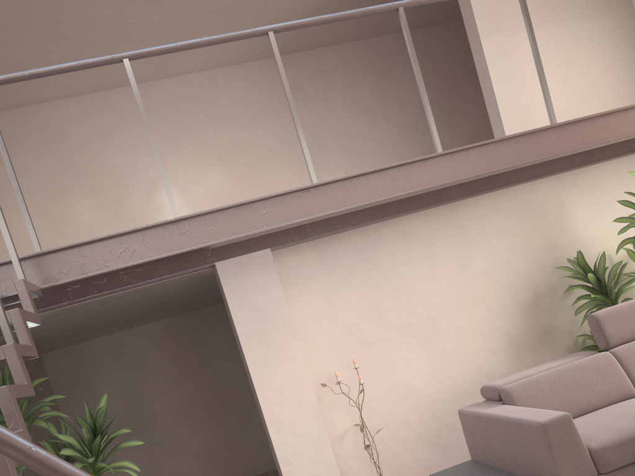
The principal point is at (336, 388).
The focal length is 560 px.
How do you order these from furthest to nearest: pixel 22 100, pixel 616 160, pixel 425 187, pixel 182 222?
pixel 22 100 > pixel 616 160 > pixel 425 187 > pixel 182 222

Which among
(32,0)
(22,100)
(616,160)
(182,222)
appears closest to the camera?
(182,222)

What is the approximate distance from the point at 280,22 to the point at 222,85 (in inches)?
34.6

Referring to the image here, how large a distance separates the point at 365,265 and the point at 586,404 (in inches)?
73.7

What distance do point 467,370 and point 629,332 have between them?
1210mm

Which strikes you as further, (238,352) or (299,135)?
(238,352)

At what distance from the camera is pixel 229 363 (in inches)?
254

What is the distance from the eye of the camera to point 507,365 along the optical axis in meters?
4.57

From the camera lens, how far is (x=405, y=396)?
440cm

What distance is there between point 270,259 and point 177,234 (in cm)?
80

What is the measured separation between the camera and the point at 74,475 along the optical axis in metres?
1.20

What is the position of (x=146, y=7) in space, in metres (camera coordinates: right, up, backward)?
(-1.53, 3.07, -4.52)

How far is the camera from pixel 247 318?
12.9ft

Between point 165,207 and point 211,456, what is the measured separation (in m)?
2.73

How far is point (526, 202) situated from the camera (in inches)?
180

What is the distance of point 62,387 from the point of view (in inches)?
240

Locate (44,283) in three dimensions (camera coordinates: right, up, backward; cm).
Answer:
(-165, 59, -317)

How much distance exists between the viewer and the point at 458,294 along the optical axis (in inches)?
176

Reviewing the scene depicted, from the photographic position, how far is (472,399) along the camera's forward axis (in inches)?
178

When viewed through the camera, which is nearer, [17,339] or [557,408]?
[557,408]

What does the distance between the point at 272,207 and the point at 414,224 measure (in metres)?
1.38

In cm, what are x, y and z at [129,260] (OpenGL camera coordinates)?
(-120, 74, -326)

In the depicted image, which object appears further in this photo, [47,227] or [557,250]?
[47,227]
